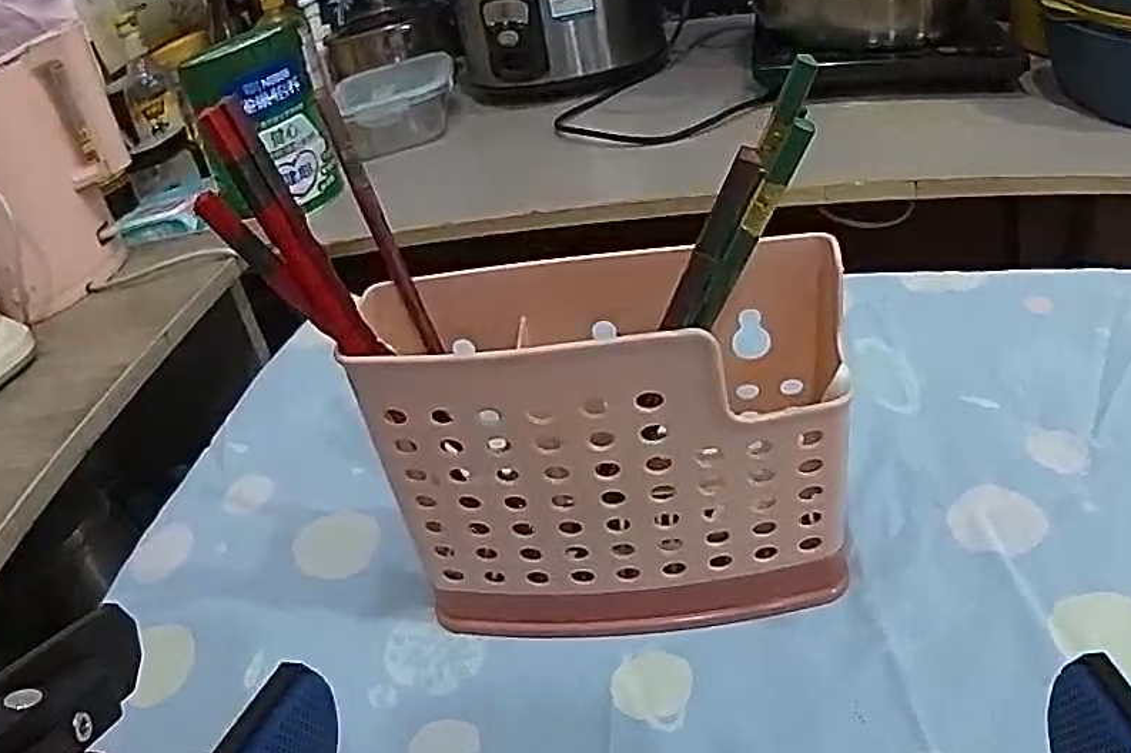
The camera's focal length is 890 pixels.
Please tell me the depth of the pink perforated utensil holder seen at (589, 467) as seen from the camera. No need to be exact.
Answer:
32 cm.
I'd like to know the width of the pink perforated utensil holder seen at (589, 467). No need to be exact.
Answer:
18 cm.
